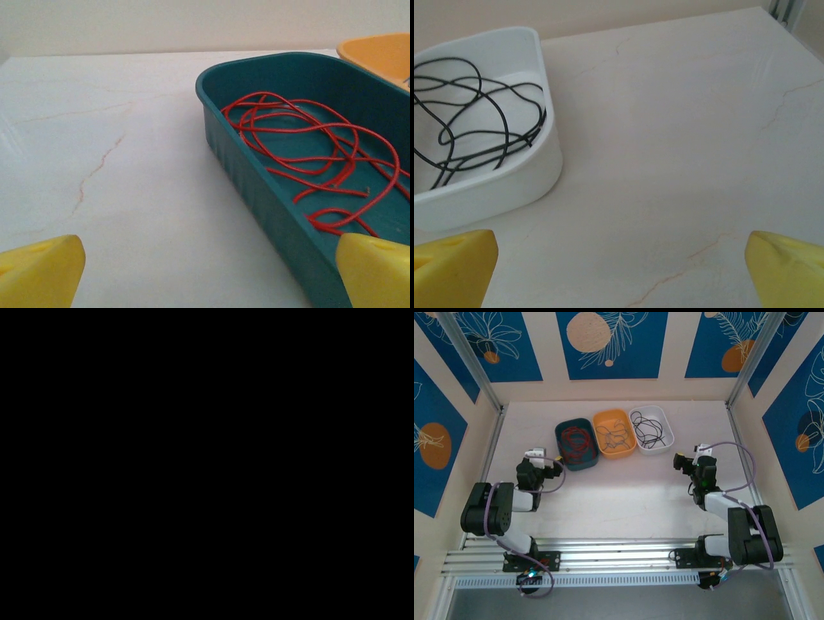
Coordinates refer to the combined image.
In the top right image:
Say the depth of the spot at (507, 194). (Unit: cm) 18.9
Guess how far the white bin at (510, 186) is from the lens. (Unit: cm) 18.3
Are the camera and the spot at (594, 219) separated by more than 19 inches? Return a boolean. false
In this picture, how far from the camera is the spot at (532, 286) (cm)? 17.9
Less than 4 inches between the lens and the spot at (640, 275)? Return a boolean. false
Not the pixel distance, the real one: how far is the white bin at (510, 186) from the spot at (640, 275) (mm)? 112
